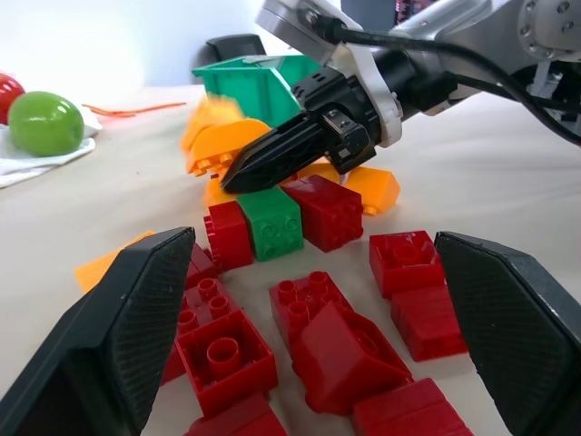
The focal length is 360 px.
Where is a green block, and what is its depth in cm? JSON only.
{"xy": [274, 222], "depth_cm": 20.4}
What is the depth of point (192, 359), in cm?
13.6
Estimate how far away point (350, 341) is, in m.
0.122
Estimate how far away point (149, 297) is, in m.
0.071
